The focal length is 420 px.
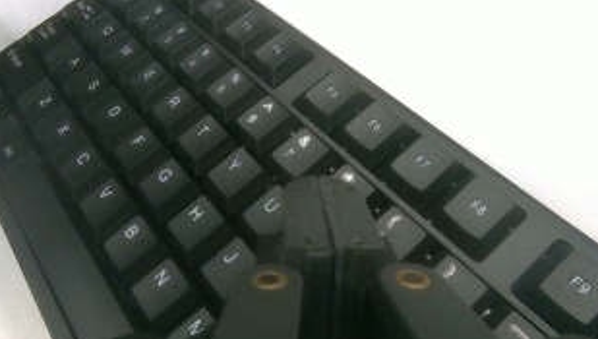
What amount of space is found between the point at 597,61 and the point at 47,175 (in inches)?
7.98

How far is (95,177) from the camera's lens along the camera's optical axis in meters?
0.14

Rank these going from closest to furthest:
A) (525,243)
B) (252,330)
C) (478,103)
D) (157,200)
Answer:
(252,330) → (525,243) → (157,200) → (478,103)

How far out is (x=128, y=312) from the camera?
0.12 meters

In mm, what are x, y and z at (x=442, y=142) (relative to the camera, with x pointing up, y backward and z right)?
(8, -126, 42)

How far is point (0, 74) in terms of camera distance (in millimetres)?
176

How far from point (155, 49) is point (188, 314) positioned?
10.7 centimetres

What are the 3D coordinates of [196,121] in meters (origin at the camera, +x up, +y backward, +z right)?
(0.017, -0.145, -0.036)

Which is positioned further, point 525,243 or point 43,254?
point 43,254

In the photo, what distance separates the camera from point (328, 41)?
0.18m

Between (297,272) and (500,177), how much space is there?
0.07 m

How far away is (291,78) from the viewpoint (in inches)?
5.90

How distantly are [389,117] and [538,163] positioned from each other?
5.4cm

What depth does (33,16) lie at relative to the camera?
0.22 meters

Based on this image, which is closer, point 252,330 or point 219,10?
point 252,330

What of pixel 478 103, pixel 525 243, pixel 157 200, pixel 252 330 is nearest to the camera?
pixel 252 330

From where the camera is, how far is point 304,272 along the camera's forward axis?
0.243ft

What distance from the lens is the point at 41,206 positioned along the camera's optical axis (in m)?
0.14

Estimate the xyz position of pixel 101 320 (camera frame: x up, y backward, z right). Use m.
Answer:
(-0.043, -0.117, -0.057)

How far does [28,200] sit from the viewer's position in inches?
5.59

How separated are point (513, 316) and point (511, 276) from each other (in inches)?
0.43

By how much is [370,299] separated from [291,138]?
0.07 m

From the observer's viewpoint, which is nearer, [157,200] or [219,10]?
[157,200]
